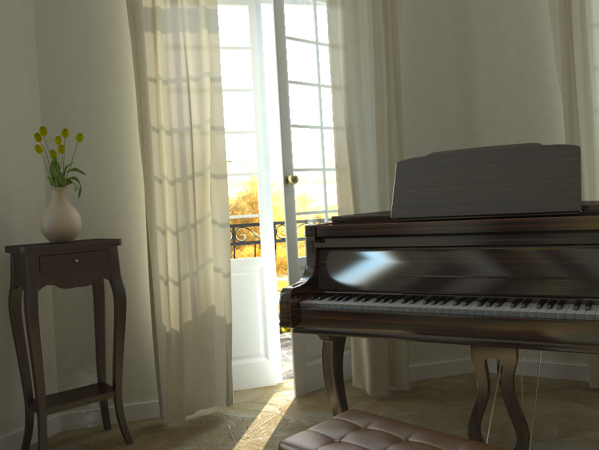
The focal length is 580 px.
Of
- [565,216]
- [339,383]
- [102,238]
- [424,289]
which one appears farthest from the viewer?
[102,238]

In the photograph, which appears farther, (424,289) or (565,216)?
(424,289)

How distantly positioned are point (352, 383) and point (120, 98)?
7.50 feet

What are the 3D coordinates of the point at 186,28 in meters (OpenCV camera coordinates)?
(-0.67, -1.17, 3.44)

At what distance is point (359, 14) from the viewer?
373cm

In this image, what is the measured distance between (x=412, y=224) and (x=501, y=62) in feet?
7.20

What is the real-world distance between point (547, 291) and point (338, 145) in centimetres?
187

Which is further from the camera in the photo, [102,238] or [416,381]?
[416,381]

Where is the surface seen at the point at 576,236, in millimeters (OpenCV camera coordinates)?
(989, 41, 2109)

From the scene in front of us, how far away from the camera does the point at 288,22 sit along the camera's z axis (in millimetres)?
3840

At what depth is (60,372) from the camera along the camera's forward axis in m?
3.43

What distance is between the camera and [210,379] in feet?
11.8

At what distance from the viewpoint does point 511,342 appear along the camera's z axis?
1996mm

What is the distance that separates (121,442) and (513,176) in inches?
96.8

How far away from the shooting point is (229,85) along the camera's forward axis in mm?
3992

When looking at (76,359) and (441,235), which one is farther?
(76,359)

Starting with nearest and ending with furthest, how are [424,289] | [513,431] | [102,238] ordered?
[424,289], [513,431], [102,238]

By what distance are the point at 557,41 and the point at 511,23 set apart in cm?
40

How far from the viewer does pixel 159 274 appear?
342 cm

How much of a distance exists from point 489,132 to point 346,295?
2165 millimetres

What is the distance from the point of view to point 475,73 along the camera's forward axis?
409cm

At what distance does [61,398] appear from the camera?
10.2 ft

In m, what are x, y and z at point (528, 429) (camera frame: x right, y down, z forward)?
(0.95, 0.85, 2.46)
